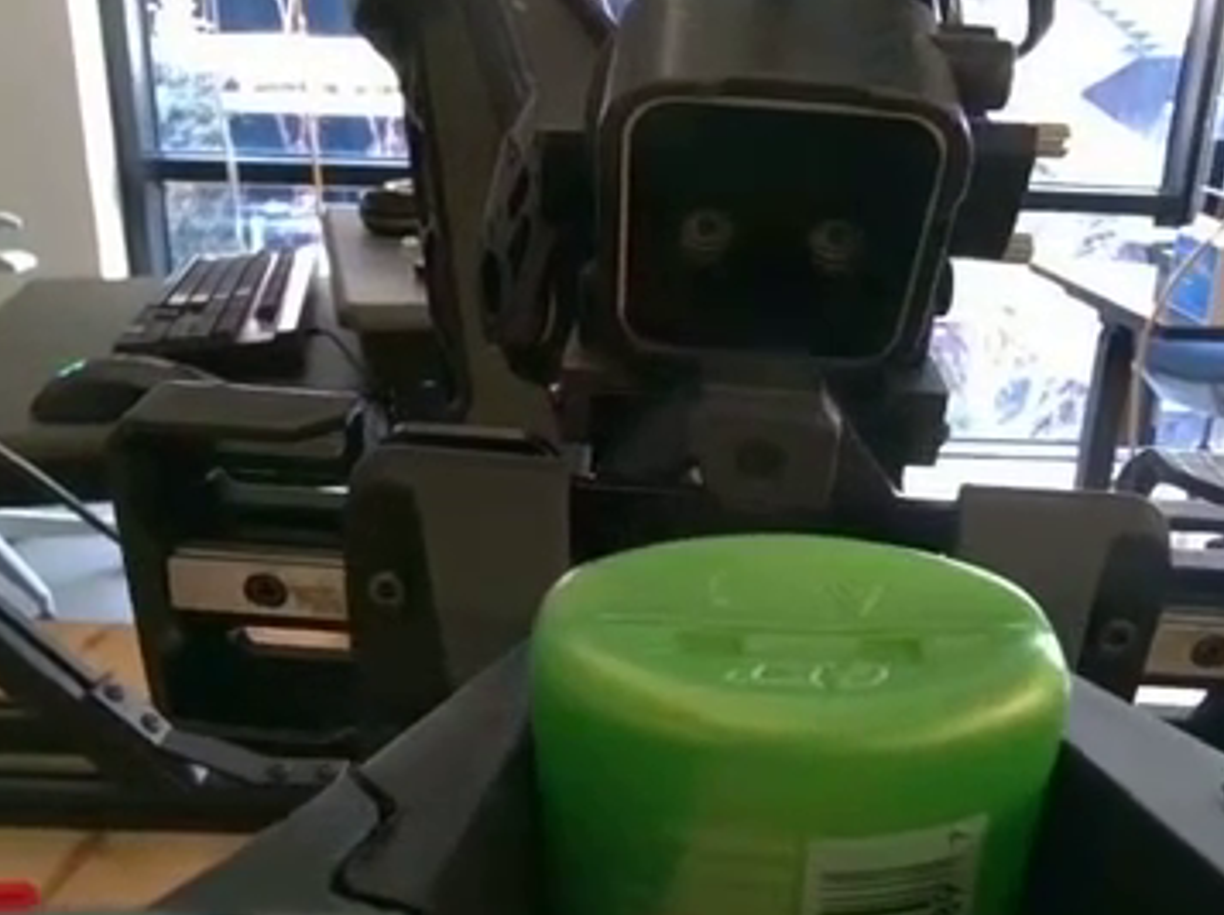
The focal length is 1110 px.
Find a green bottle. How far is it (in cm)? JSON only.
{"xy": [800, 687], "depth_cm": 7.1}
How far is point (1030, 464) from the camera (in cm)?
338.0
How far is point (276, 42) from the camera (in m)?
3.124
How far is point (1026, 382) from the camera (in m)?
3.328
